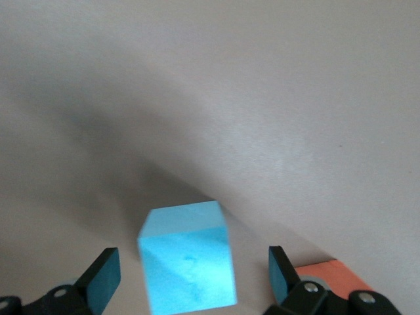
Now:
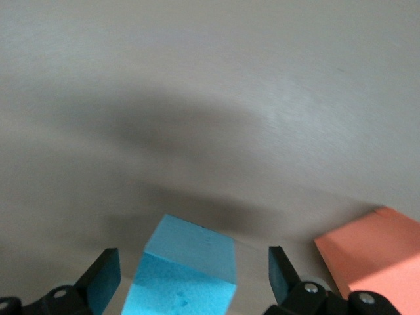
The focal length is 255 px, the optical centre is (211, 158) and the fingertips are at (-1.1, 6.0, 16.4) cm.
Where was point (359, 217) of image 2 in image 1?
[317, 264]
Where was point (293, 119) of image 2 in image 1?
[295, 171]
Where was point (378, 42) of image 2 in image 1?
[372, 136]
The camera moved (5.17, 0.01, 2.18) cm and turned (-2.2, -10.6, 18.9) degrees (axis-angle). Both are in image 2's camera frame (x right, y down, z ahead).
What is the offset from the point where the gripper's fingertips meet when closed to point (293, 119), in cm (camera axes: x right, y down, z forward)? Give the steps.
Same point in image 1: (295, 171)
Lens distortion: small
Corrected for the turn = (295, 171) rotated by (2.2, 10.6, -18.9) degrees = (349, 124)
Disparity in x = 349 - 293 = 56 px
Pixels from centre = 349 - 211 = 138 px
Depth = (focal length * move right - pixels from centre * move ahead) / disparity = (255 * 5.17 - 138 * 2.18) / 56 = (1318.35 - 300.84) / 56 = 1017.51 / 56 = 18.2 cm
Right of the camera = (x - centre x) * depth / focal length = (293 - 211) * 18.2 / 255 = 5.9 cm
Down from the camera = (y - centre y) * depth / focal length = (119 - 158) * 18.2 / 255 = -2.8 cm
From the fingertips = (right, down, depth) - fingertips = (5.9, -2.8, 18.2) - (-1.1, 6.0, 16.4) = (7.0, -8.8, 1.8) cm
If I closed now, would that point be between the fingertips? no
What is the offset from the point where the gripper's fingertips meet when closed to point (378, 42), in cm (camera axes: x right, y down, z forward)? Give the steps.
Same point in image 1: (372, 136)
Lens distortion: small
Corrected for the turn = (372, 136) rotated by (2.2, 10.6, -18.9) degrees = (427, 55)
Disparity in x = 427 - 378 = 49 px
Pixels from centre = 427 - 211 = 216 px
Depth = (focal length * move right - pixels from centre * move ahead) / disparity = (255 * 5.17 - 216 * 2.18) / 49 = (1318.35 - 470.88) / 49 = 847.47 / 49 = 17.3 cm
Right of the camera: about 11.5 cm
Down from the camera: about -8.0 cm
From the fingertips = (right, down, depth) - fingertips = (11.5, -8.0, 17.3) - (-1.1, 6.0, 16.4) = (12.6, -14.0, 0.9) cm
If I closed now, would that point be between the fingertips? no
